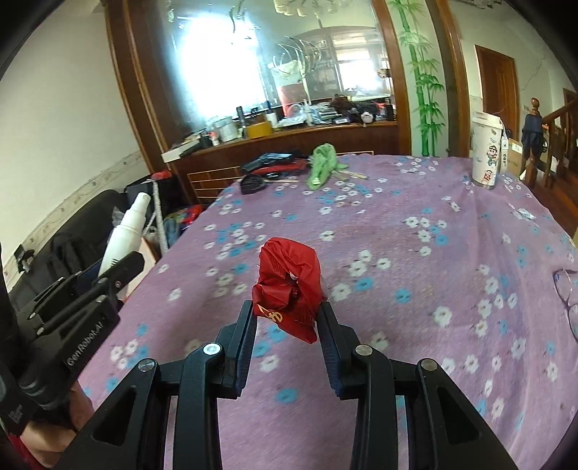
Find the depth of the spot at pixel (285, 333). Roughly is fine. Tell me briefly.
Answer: Looks like 23 centimeters.
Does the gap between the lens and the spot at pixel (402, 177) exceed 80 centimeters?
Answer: no
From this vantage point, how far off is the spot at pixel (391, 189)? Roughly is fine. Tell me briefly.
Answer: Depth: 43 centimeters.
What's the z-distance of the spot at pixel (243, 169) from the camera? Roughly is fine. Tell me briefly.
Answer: Somewhere near 63 centimeters.
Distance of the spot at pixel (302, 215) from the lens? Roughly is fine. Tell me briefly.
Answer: Somewhere near 42 centimeters.
